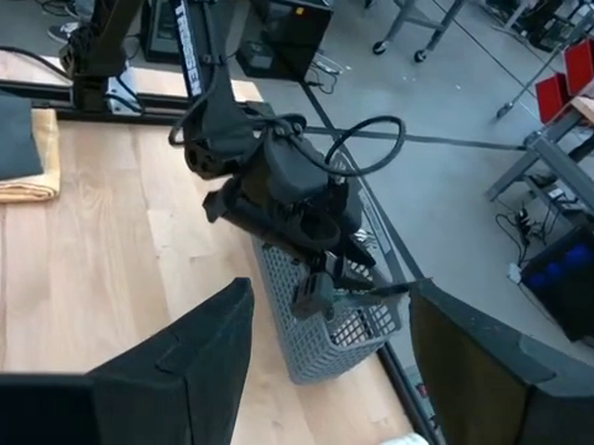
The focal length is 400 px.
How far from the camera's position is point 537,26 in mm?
5049

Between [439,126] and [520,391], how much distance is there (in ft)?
11.52

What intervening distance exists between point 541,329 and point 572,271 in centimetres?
34.7

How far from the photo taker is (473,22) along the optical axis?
5.38 m

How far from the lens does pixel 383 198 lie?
7.720 feet

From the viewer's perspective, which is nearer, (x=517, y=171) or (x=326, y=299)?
(x=326, y=299)

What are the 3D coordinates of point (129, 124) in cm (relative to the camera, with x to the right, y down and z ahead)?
(-32.0, -18.7, 75.6)

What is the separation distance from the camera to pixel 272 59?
273.7cm

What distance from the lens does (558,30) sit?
493.9 centimetres

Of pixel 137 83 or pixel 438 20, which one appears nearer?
pixel 137 83

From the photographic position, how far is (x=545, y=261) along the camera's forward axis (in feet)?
7.24

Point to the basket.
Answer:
(328,328)

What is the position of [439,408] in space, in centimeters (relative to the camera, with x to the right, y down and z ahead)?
(3.1, 4.1, 8.7)

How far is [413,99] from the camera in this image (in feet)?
11.29

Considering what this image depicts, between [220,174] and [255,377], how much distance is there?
28.9 centimetres

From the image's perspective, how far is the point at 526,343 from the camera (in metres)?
0.07

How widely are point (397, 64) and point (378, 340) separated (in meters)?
3.84

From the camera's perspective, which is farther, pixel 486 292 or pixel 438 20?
pixel 438 20
